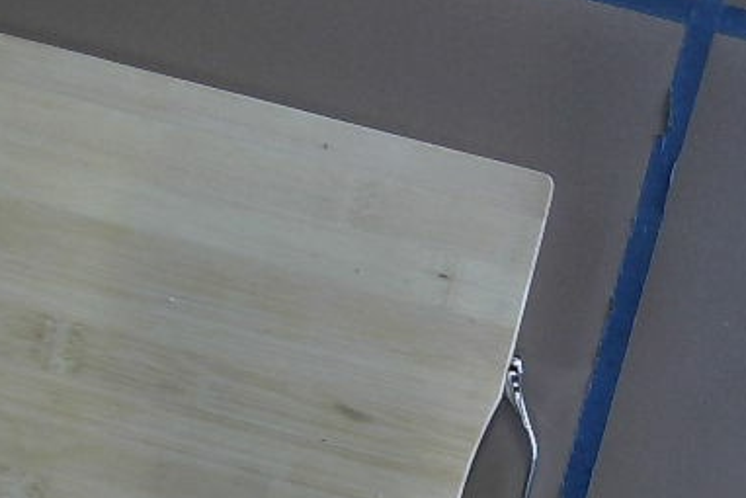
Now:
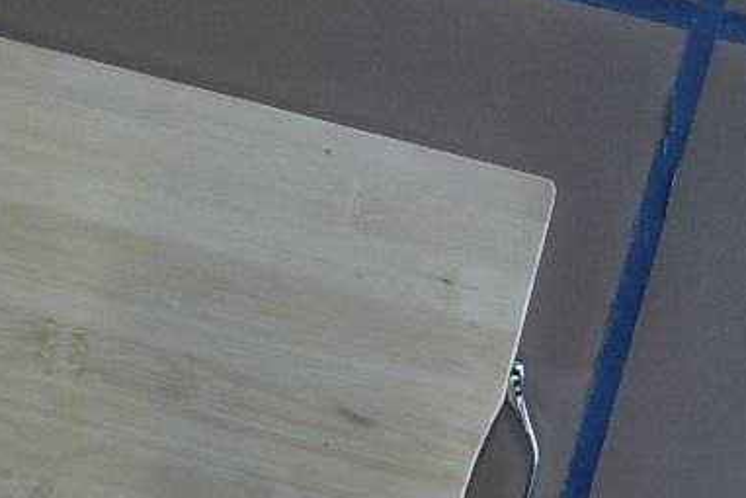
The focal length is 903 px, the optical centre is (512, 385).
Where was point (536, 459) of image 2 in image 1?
[534, 455]
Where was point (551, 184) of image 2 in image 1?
[549, 179]
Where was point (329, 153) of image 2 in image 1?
[326, 148]
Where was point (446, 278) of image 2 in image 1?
[444, 273]
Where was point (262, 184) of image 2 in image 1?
[260, 180]
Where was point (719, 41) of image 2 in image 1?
[717, 36]
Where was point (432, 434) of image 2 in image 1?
[430, 430]
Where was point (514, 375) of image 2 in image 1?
[512, 371]
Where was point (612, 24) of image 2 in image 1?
[610, 19]
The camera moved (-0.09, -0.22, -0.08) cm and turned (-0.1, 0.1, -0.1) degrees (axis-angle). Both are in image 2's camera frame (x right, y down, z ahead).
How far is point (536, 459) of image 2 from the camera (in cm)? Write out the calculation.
In image 1: (534, 455)
Lens distortion: small
Corrected for the turn = (534, 455) rotated by (0.1, -0.1, 0.1) degrees = (532, 453)
Disparity in y = 453 - 459 = -6 px, too small to triangulate
Depth by eye ≈ 33.7 cm
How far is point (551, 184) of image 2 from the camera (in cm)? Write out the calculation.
In image 1: (549, 179)
Lens distortion: small
Corrected for the turn = (549, 179) rotated by (0.1, -0.1, 0.1) degrees = (548, 177)
Disparity in y = 177 - 184 = -7 px, too small to triangulate
Depth by eye ≈ 32.3 cm
